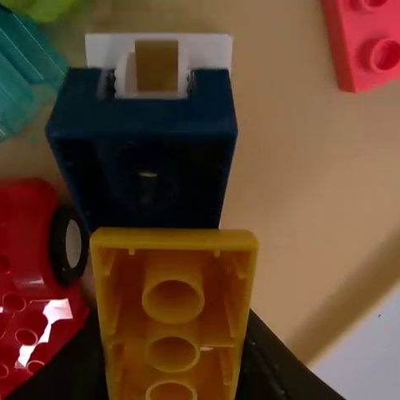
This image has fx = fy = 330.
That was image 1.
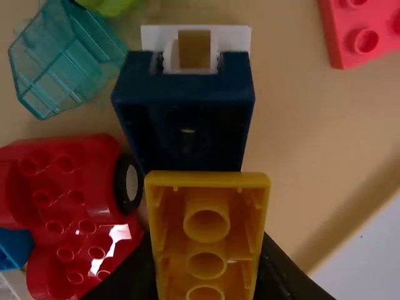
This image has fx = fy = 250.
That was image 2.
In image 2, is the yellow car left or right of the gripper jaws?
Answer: left
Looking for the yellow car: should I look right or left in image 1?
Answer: left
